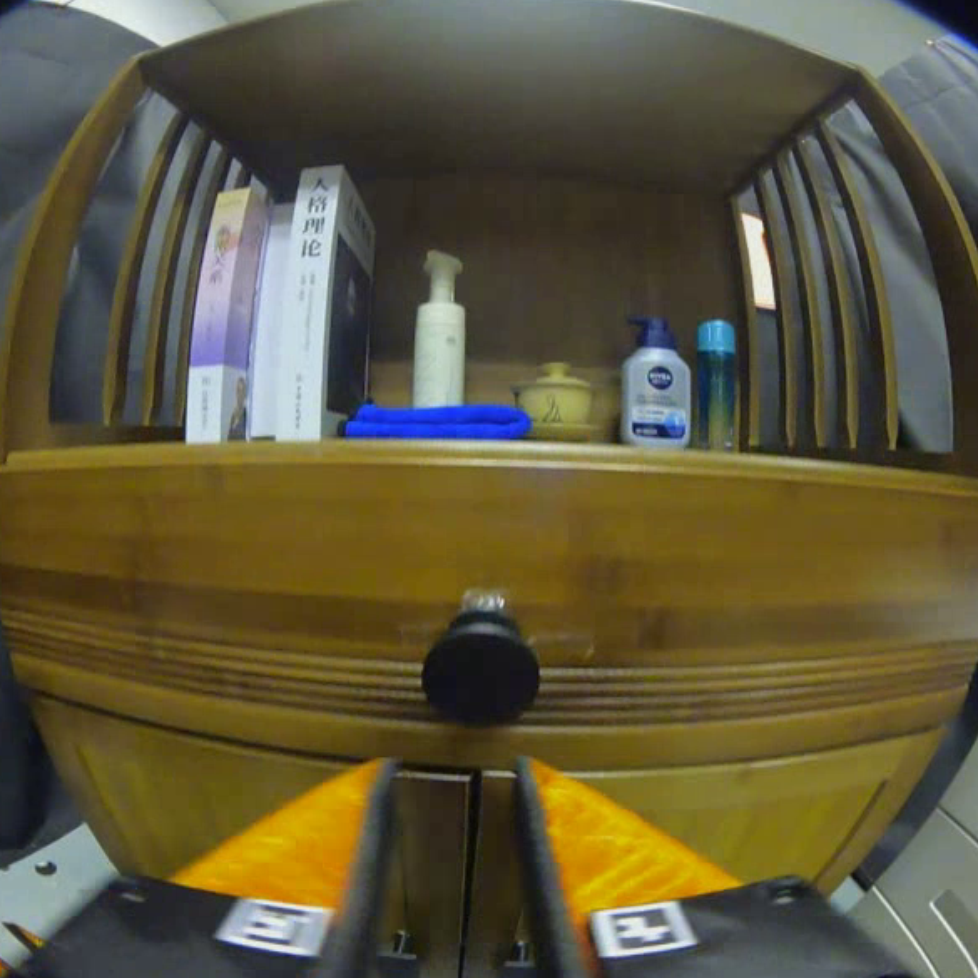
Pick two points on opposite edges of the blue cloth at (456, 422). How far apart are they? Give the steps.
Actual span ≈ 13.0 cm
Edges: (348, 422), (530, 422)
Apparent span = 530 − 348 = 182 px
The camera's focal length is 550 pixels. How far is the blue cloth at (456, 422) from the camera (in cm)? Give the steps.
Depth = focal length × actual span ÷ apparent span = 550 × 13.0 ÷ 182 = 39.3 cm
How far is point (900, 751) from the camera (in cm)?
21.1
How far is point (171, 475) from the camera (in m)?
0.20
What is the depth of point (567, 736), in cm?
21.4
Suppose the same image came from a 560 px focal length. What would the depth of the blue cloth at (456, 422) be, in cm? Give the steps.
Depth = focal length × actual span ÷ apparent span = 560 × 13.0 ÷ 182 = 40.0 cm
